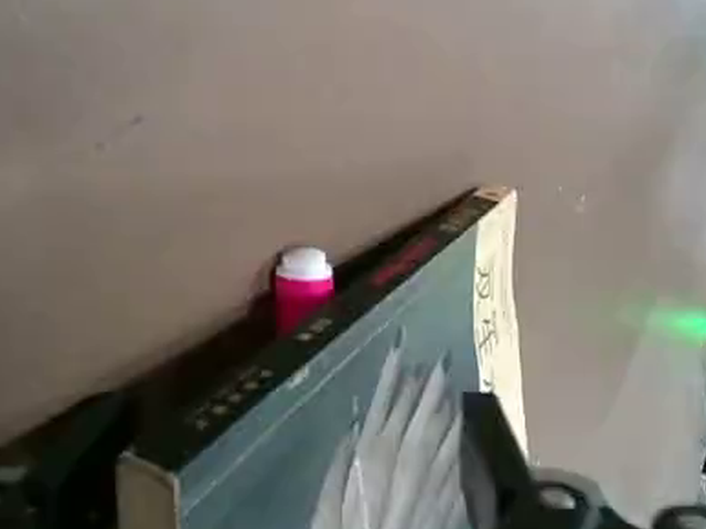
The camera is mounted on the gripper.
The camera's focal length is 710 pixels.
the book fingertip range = 1.6 centimeters
